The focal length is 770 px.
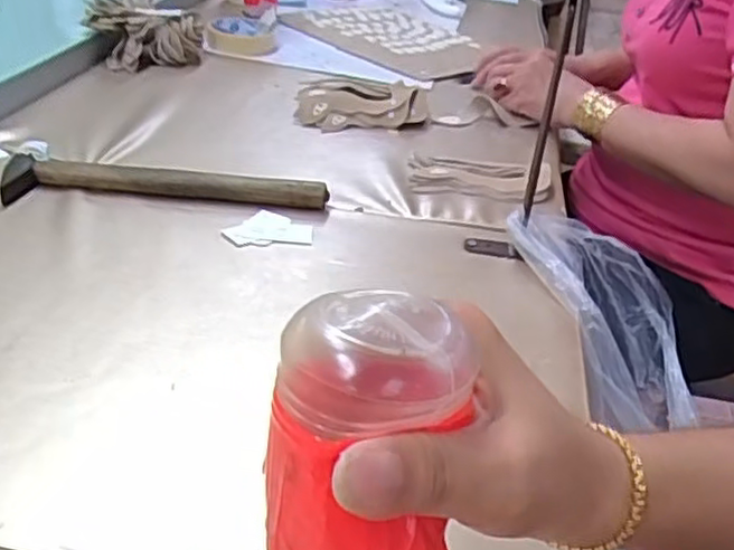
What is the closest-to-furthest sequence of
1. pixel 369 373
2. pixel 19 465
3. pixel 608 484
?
pixel 369 373, pixel 608 484, pixel 19 465

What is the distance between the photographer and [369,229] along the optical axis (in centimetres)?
60.6

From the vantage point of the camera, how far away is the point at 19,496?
0.347m

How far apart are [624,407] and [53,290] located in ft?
1.297

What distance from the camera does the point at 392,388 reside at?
18.5 cm

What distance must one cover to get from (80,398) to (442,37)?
0.873 metres

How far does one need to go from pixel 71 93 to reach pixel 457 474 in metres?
0.718

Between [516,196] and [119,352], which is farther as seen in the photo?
[516,196]

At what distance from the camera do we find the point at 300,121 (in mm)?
779

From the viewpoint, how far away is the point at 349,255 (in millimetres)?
567

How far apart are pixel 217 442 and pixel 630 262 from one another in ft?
1.302

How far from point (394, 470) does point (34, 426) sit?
27.1 cm

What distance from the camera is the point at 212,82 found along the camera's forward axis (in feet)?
2.830

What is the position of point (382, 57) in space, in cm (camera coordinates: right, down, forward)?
(2.0, -28.5, 101.0)

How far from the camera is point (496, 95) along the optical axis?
33.51 inches

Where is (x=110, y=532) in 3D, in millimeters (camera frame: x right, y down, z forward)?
(-112, 113, 333)

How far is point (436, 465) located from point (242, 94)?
2.274ft

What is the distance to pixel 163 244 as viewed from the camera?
21.86 inches

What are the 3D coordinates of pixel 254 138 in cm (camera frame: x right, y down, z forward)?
(-10.8, -13.1, 73.6)

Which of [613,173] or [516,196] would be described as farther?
[613,173]

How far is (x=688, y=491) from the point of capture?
264 mm

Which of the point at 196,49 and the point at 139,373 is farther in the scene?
the point at 196,49

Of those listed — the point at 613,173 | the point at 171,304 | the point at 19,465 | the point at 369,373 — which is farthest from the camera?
the point at 613,173
